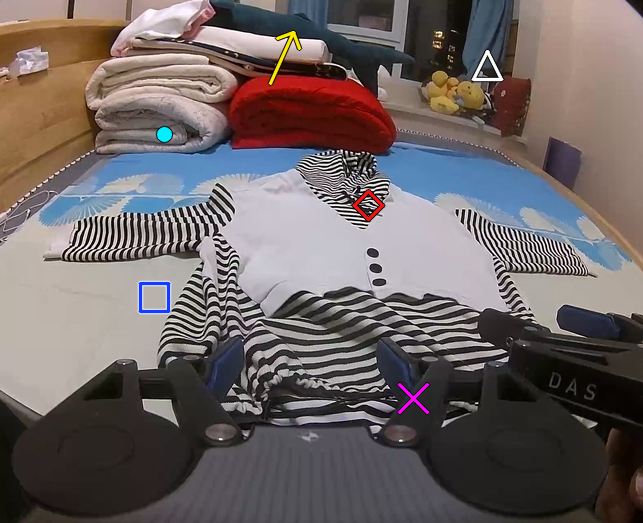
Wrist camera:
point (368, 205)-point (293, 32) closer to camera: point (368, 205)
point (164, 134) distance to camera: 0.889 m
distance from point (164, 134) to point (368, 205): 0.762 m
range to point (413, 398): 0.074 m
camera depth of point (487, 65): 1.568 m
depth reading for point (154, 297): 0.363 m
